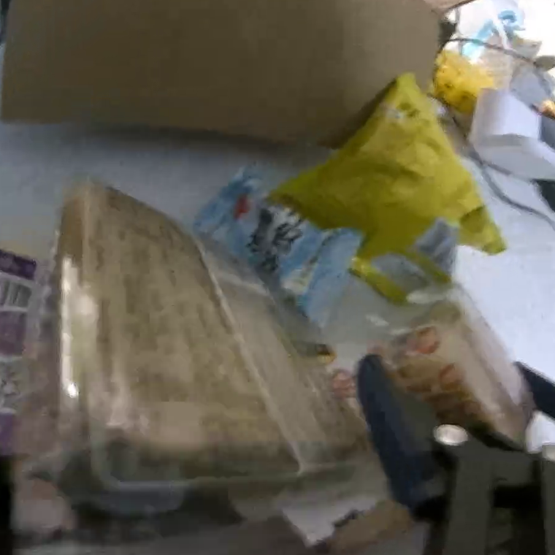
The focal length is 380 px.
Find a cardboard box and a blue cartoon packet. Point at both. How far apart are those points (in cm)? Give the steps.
Cardboard box: pixel (204, 0), depth ≈ 15.4 cm
Blue cartoon packet: pixel (306, 260), depth ≈ 17.9 cm
Difference in the image plane ≈ 14.2 cm
Depth difference = 17.9 − 15.4 = 2.5 cm
Total distance = √(difference in the image plane² + depth difference²) = √(14.2² + 2.5²) = 14.4 cm
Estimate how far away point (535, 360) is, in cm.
22.3
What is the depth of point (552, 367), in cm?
22.4
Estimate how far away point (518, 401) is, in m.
0.120
